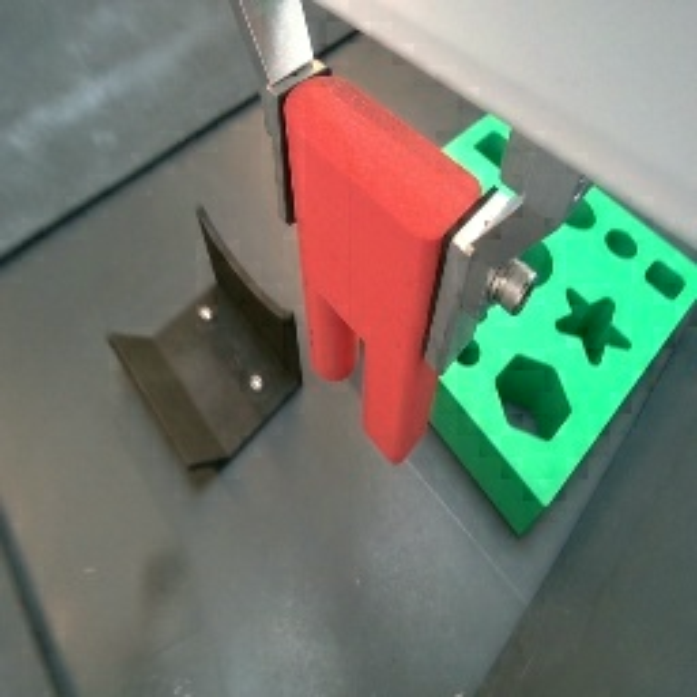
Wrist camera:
Q1. how far the surface at (358, 382) from the surface at (679, 289)
Measure in cm. Reply in plain English.
A1. Straight-line distance, the surface at (358, 382) to the surface at (679, 289): 27.3 centimeters.

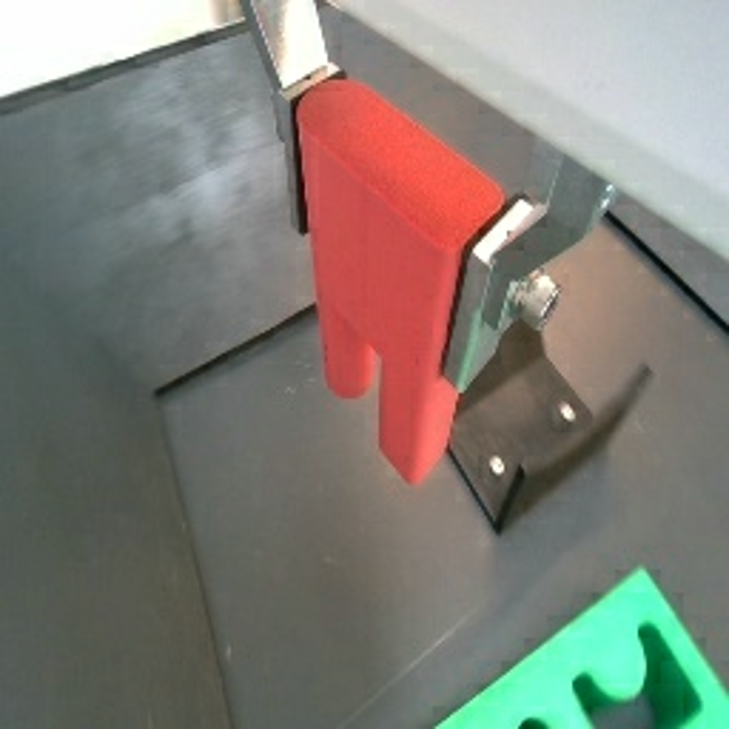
Q2. how far the surface at (454, 320) from the surface at (121, 277)
Measure in cm. Reply in plain English.
A2. Straight-line distance, the surface at (454, 320) to the surface at (121, 277): 34.6 centimeters.

